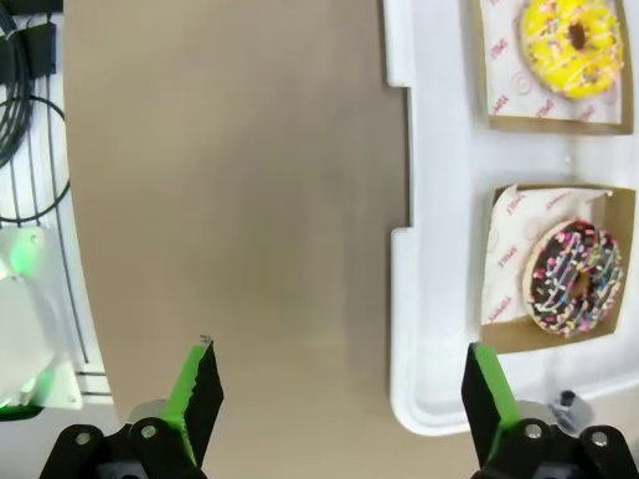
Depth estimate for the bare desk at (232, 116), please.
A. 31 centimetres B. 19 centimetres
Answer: A
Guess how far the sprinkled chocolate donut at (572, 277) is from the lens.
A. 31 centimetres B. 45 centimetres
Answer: A
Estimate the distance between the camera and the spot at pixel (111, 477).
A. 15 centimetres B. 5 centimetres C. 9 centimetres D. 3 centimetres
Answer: C
